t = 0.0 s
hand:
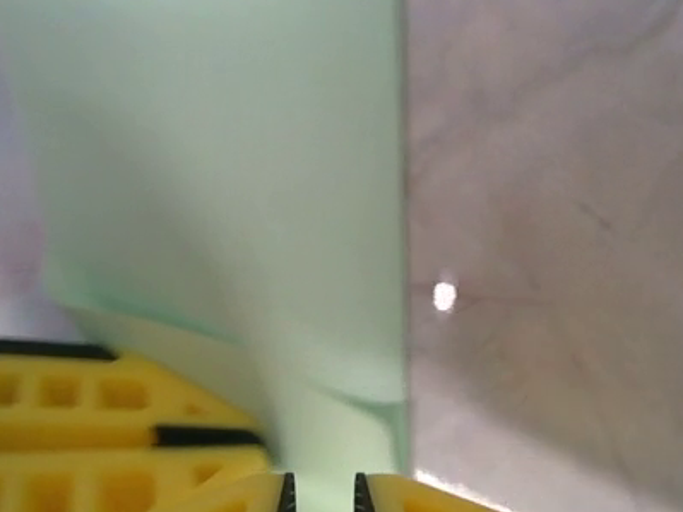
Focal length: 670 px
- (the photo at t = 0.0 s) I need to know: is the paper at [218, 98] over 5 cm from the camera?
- Yep.
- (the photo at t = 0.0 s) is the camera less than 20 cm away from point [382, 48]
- Yep.
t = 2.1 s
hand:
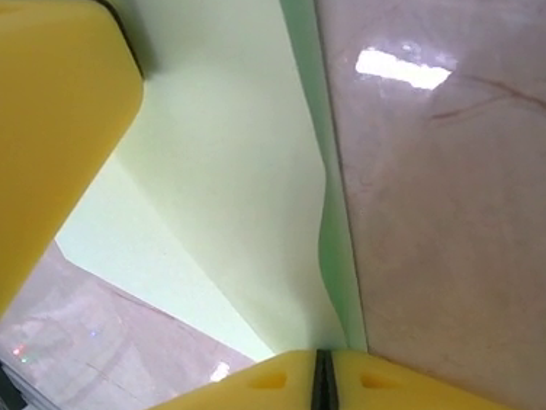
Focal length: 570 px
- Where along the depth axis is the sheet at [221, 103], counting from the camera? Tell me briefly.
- Close to 8 cm.
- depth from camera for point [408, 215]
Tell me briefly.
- About 7 cm from the camera.
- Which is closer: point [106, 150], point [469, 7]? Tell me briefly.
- Point [469, 7] is closest.
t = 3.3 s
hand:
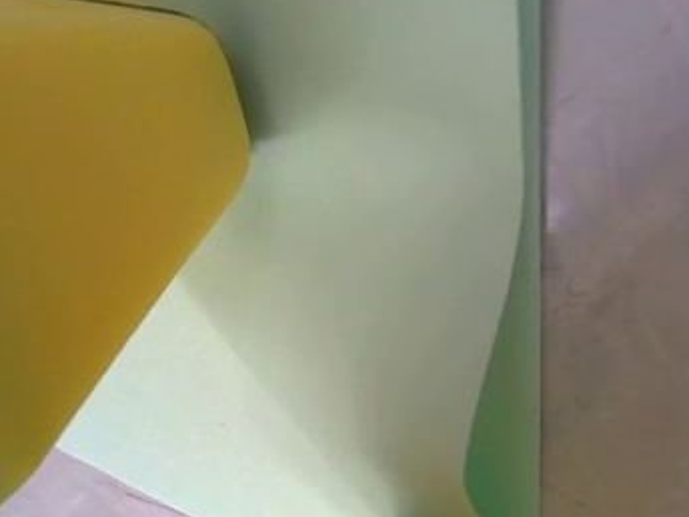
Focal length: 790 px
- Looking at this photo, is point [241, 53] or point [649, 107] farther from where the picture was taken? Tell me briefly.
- My answer is point [241, 53].
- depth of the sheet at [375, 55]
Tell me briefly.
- Close to 7 cm.
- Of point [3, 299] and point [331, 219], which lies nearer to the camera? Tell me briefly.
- Point [3, 299] is the nearer one.
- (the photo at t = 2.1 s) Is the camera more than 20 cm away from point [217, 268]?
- Nope.
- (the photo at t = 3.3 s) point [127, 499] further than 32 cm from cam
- Nope.
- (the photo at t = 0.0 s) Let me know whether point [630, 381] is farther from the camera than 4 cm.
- Yep.
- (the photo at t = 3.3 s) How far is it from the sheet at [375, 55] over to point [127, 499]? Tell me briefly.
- Estimated: 10 cm.
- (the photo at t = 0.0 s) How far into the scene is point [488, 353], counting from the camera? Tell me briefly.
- I'd estimate 10 cm.
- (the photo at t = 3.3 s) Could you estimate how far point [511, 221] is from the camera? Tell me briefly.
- Estimated at 7 cm.
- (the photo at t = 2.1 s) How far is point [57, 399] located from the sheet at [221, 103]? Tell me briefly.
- Roughly 27 cm.
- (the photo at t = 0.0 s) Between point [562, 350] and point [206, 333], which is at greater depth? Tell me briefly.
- It's point [206, 333].
